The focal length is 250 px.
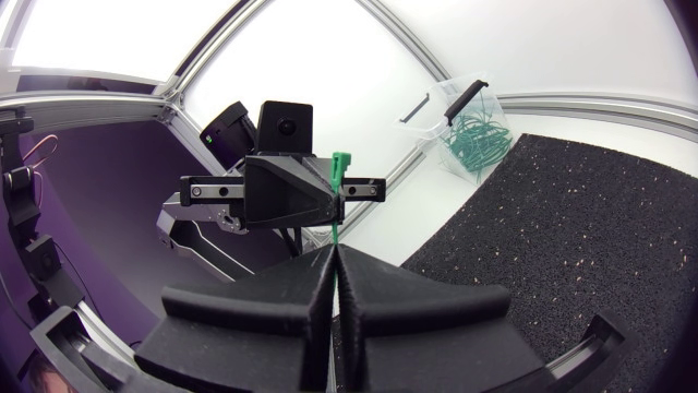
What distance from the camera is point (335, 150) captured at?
0.799 metres

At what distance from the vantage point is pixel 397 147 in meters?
0.810

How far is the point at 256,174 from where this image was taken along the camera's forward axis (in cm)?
15.7

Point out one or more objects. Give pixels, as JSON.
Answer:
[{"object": "transparent bin", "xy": [471, 121]}]

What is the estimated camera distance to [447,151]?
428 millimetres

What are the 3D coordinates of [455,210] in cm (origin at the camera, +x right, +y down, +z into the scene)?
(24.3, 5.4, 47.7)

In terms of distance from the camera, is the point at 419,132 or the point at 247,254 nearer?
the point at 419,132

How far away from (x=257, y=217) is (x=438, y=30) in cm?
69.6

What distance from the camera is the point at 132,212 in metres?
1.041

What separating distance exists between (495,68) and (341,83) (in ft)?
1.536

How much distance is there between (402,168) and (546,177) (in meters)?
0.508

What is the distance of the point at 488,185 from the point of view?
42.2 cm

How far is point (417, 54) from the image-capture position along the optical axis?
2.308 ft

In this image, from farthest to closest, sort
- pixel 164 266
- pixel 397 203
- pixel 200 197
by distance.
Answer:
pixel 164 266
pixel 397 203
pixel 200 197

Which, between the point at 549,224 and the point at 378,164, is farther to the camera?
the point at 378,164

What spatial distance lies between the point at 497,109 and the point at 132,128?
180.8cm

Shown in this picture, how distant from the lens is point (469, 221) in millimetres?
402

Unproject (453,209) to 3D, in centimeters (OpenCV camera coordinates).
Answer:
(24.1, 5.2, 48.3)
